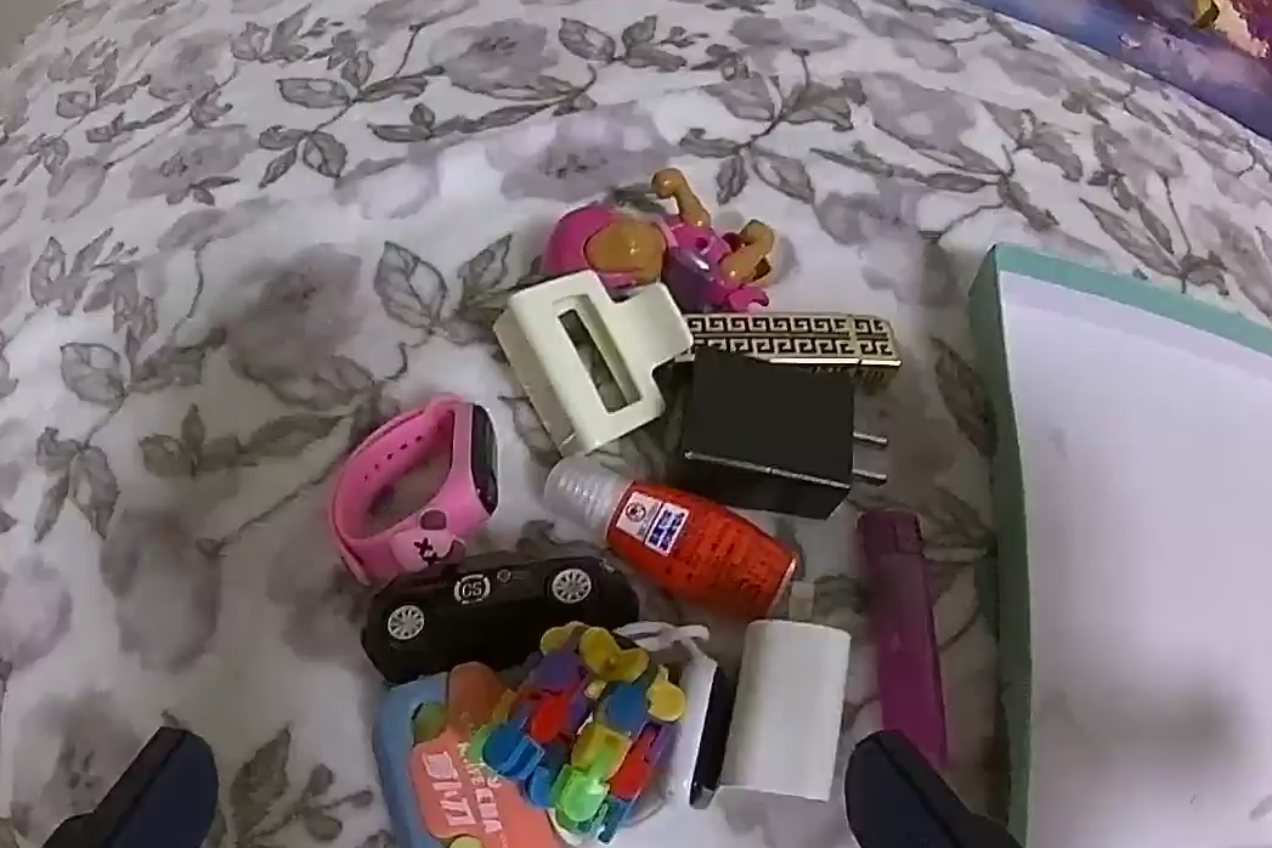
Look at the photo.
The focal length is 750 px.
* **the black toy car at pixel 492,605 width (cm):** 3.1
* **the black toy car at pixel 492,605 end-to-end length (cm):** 7.2
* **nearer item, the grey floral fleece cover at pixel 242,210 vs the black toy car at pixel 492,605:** black toy car
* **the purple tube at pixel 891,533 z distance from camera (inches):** 8.2
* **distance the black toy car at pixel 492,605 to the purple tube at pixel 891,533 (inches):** 4.8
